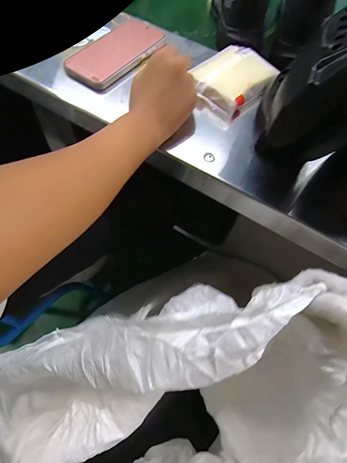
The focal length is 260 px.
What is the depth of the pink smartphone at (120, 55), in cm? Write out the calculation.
Edge pixels: (75, 80), (155, 27)
Actual span across the view ~ 14.3 cm
Apparent span = sqrt((155 - 75)**2 + (80 - 27)**2) = 96 px
Distance = focal length * actual span / apparent span = 260 * 14.3 / 96 = 38.7 cm
